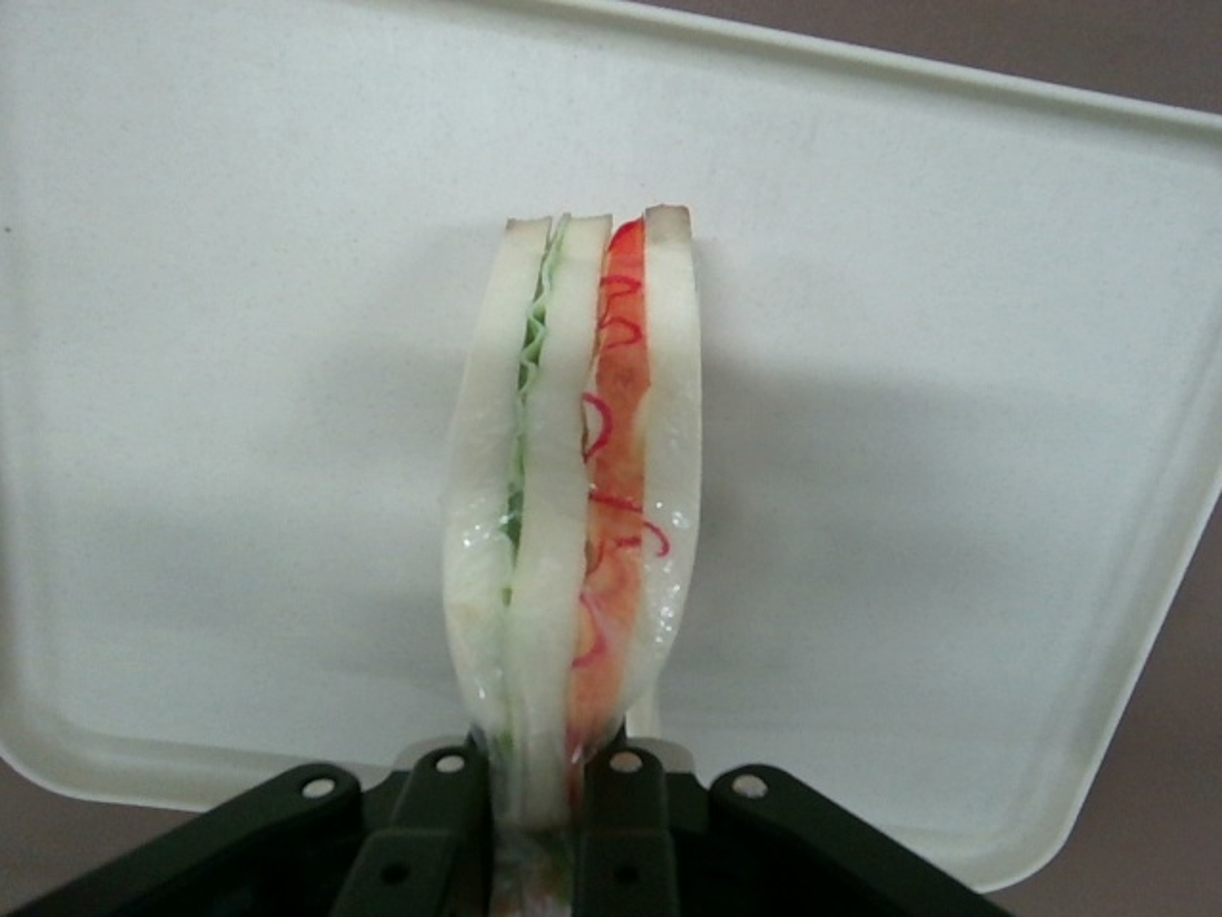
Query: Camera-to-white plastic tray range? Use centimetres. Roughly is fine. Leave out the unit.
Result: 22
